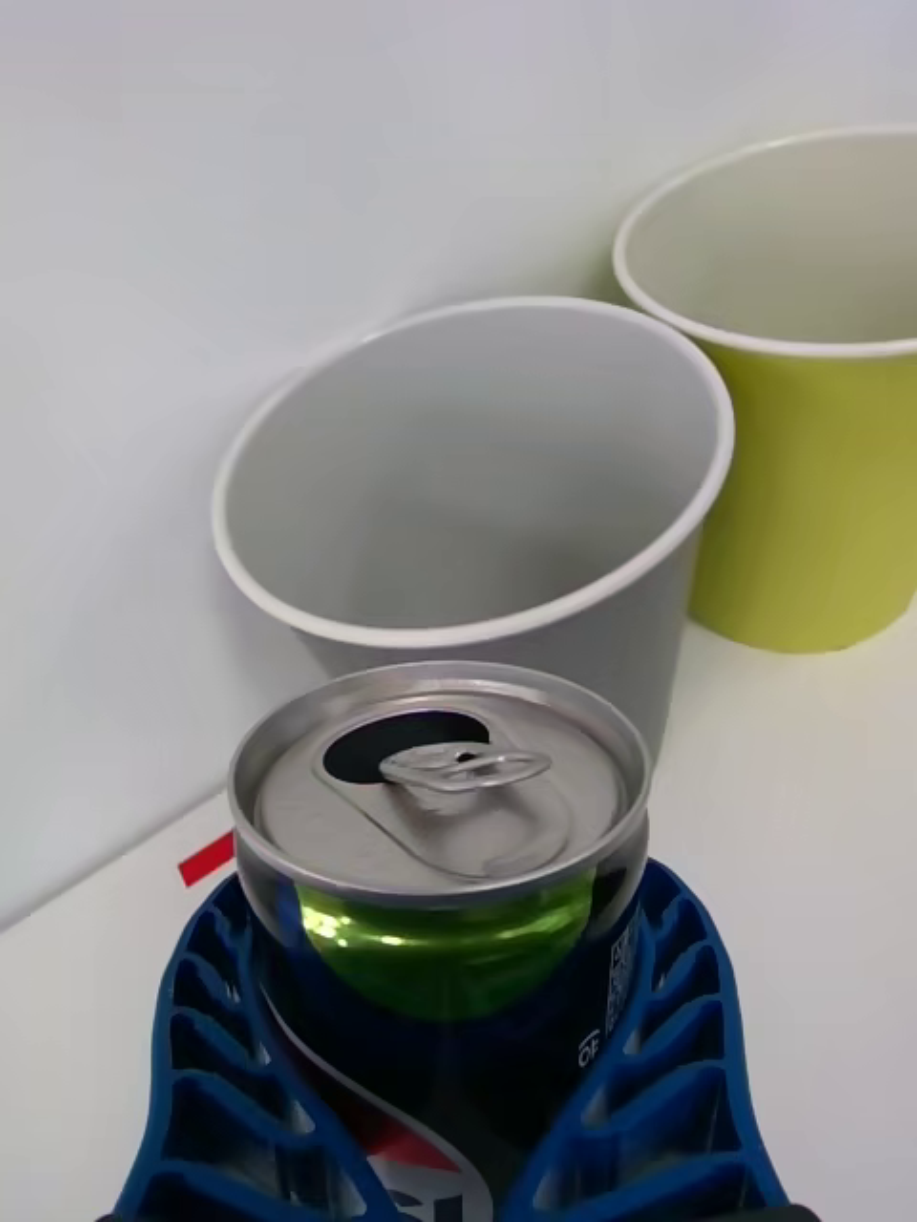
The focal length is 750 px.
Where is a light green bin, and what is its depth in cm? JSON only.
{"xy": [803, 400], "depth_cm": 31.3}
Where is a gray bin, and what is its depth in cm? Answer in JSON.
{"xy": [476, 497], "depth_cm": 42.4}
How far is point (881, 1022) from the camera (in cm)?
33.9
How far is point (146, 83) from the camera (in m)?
0.27
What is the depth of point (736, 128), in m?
0.40
